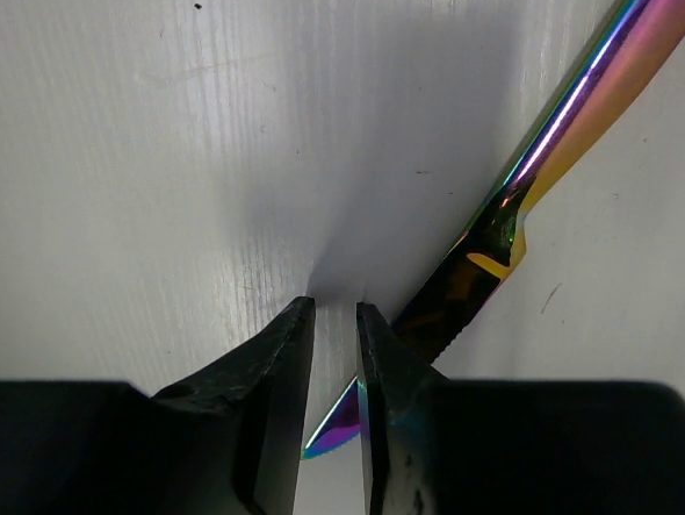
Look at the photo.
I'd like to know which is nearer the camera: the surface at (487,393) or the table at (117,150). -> surface at (487,393)
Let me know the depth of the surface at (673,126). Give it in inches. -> 4.6
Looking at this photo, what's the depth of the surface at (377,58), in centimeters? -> 12.2
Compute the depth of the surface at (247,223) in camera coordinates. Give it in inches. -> 5.8
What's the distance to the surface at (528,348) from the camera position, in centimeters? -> 14.8
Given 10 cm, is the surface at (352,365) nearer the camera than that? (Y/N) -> N
